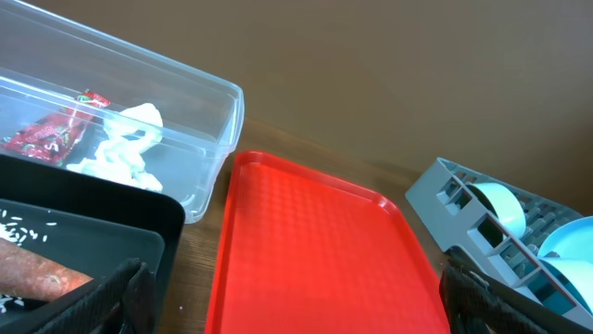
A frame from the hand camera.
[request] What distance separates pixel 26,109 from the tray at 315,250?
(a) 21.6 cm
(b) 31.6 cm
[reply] (b) 31.6 cm
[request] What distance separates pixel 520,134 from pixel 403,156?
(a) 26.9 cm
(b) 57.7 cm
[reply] (a) 26.9 cm
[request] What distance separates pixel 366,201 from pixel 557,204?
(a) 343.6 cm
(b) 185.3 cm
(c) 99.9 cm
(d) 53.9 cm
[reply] (d) 53.9 cm
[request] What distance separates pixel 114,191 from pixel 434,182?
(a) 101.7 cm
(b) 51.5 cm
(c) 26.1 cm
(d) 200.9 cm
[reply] (b) 51.5 cm
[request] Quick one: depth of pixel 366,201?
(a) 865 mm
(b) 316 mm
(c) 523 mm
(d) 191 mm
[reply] (c) 523 mm
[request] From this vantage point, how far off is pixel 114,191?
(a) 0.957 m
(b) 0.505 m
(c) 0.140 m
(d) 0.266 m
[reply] (d) 0.266 m
